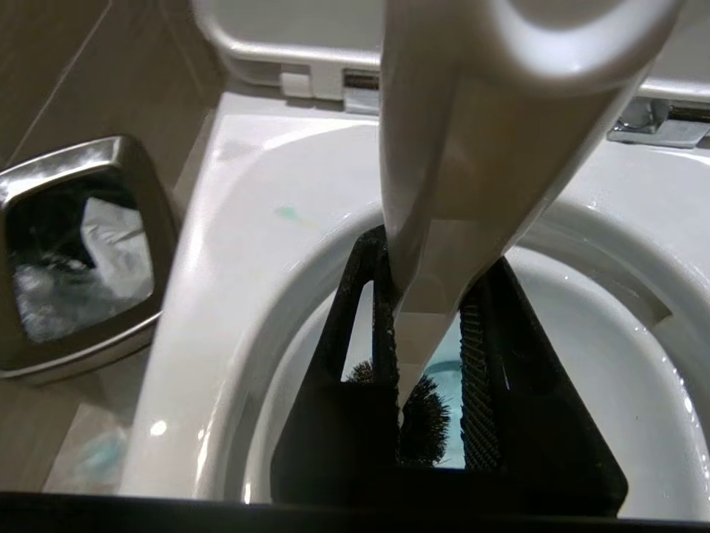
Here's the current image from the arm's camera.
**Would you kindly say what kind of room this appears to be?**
A bathroom

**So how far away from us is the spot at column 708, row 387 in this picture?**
From the viewpoint of this photo, the spot at column 708, row 387 is 26.9 centimeters away.

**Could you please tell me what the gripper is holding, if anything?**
The gripper is holding the light-coloured handle of a brush with dark bristles.

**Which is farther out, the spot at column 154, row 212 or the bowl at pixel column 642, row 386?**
Between the spot at column 154, row 212 and the bowl at pixel column 642, row 386, the more distant from the lens is the spot at column 154, row 212.

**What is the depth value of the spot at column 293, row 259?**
The range from the camera to the spot at column 293, row 259 is 27.5 centimeters.

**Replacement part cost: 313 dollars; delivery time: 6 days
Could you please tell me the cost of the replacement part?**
313 dollars

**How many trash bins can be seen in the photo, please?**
One trash bin

